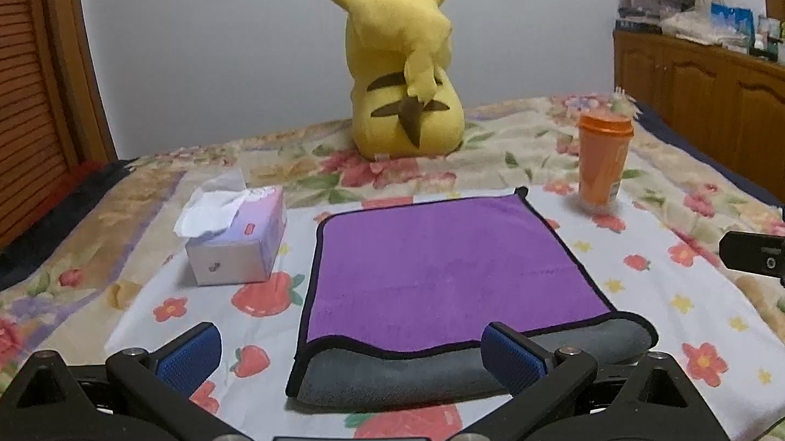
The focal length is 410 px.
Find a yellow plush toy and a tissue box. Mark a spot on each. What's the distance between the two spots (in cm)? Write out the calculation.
Yellow plush toy: at (405, 102), depth: about 69.7 cm
Tissue box: at (242, 252), depth: about 41.7 cm
Gap in the image plane: about 32.9 cm
Depth gap = 69.7 - 41.7 = 28.0 cm
Distance = sqrt(gap in the image plane^2 + depth gap^2) = sqrt(32.9^2 + 28.0^2) = 43.2 cm
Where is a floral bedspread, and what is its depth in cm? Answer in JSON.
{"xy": [67, 308], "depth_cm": 41.3}
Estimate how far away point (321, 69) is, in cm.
161.9
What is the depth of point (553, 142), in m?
0.78
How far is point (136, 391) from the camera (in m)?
0.07
